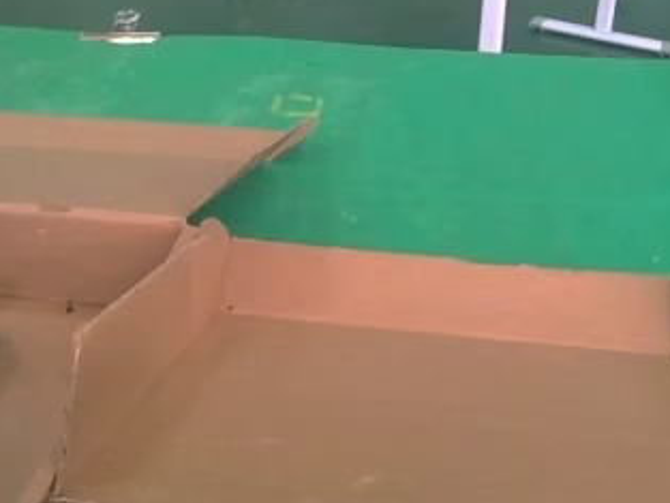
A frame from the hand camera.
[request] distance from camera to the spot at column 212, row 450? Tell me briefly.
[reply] Depth: 32.3 centimetres.
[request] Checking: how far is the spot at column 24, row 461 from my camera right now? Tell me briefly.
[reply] Close to 34.8 centimetres.
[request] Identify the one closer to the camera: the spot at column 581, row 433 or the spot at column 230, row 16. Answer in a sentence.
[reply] The spot at column 581, row 433 is nearer the lens.
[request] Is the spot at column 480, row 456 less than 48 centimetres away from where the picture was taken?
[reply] Yes.
